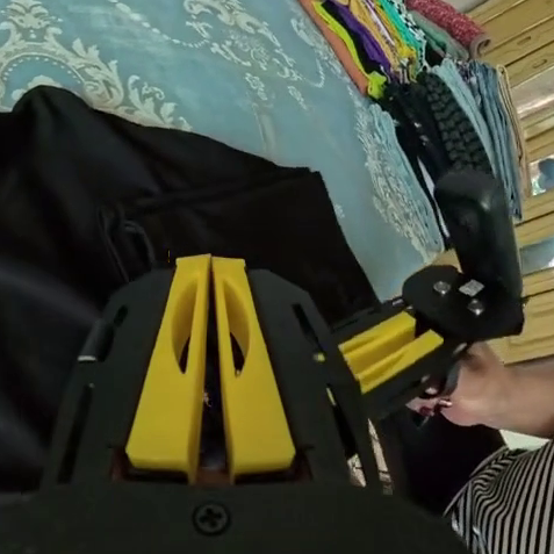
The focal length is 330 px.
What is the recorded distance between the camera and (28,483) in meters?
0.106

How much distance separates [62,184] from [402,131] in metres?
0.655

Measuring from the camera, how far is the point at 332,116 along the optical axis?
50.6cm

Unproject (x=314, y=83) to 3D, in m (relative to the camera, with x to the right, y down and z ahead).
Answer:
(0.075, -0.328, 0.506)

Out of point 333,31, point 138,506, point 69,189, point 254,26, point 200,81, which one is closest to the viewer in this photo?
point 138,506

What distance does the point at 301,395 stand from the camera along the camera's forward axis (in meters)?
0.077

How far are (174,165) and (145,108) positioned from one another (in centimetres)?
7.2

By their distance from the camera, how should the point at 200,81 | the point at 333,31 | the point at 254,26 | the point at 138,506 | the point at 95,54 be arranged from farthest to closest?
the point at 333,31 > the point at 254,26 > the point at 200,81 > the point at 95,54 > the point at 138,506

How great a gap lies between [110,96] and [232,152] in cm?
11.2

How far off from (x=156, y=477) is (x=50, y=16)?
0.344 meters

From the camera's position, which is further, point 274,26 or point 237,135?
point 274,26

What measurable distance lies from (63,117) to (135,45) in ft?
0.473

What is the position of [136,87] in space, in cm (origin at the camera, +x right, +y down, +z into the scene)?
(-11.5, -16.4, 23.5)

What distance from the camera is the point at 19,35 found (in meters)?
0.160

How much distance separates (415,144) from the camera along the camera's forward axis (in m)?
0.618

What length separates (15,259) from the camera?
4.95 inches

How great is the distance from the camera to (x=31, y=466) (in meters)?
0.110

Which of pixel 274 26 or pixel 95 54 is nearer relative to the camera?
pixel 95 54

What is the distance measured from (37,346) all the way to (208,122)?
0.248 m

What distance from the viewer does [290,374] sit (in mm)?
81

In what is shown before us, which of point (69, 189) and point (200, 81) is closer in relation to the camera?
point (69, 189)

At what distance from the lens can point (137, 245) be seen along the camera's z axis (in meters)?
0.189

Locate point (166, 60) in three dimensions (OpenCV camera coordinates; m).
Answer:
(-0.102, -0.217, 0.270)
